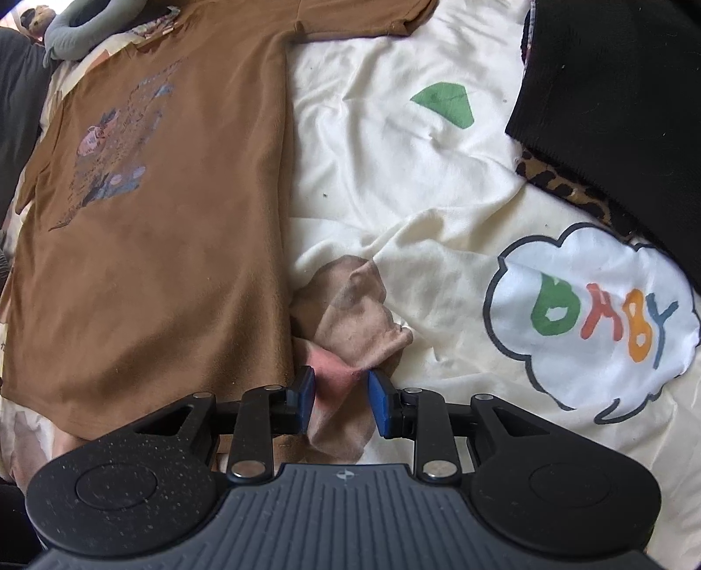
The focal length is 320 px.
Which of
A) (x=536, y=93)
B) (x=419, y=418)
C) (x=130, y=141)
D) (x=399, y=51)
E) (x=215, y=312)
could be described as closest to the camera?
(x=419, y=418)

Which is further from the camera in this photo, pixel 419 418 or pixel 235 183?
pixel 235 183

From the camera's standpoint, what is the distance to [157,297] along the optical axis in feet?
0.688

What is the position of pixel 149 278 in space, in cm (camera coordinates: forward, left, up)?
(21.7, 15.3, 1.4)

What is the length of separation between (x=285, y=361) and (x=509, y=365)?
119mm

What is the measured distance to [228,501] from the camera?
46 mm

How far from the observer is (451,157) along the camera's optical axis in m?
0.186

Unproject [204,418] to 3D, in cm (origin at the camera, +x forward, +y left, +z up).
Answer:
(7.5, 3.8, -3.1)

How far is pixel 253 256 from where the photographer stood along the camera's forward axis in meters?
0.195

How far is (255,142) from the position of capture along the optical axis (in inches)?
8.73

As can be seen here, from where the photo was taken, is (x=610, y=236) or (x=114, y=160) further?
(x=114, y=160)

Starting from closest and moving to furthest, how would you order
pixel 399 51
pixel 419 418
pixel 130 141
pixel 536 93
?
1. pixel 419 418
2. pixel 536 93
3. pixel 399 51
4. pixel 130 141

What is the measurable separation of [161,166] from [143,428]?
26.9 centimetres

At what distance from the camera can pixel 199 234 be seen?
0.704 ft

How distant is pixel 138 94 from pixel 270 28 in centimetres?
21.0

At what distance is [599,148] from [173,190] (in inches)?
12.09

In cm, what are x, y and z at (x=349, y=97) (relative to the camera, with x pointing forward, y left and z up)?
(21.9, 0.0, 15.4)

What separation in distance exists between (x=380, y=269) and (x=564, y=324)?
10.3 centimetres

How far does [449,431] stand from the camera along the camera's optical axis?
0.072 metres

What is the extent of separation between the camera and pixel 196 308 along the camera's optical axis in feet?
0.651

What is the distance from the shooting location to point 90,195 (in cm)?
28.2

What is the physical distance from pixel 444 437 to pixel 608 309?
145 mm

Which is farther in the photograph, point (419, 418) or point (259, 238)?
point (259, 238)
